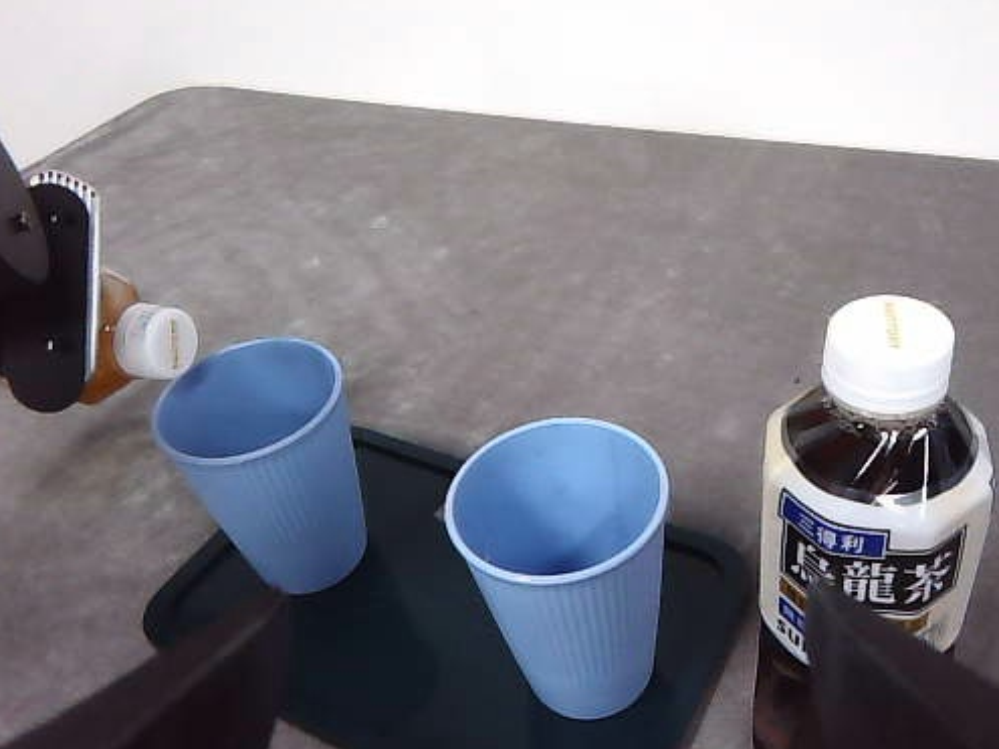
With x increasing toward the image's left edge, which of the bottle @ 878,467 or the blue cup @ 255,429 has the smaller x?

the bottle

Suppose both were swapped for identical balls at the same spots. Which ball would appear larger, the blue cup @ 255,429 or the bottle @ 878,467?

the bottle

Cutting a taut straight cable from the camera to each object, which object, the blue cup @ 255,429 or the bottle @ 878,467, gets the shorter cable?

the bottle

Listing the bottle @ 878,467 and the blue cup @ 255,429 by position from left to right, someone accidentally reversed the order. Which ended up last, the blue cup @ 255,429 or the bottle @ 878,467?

the blue cup

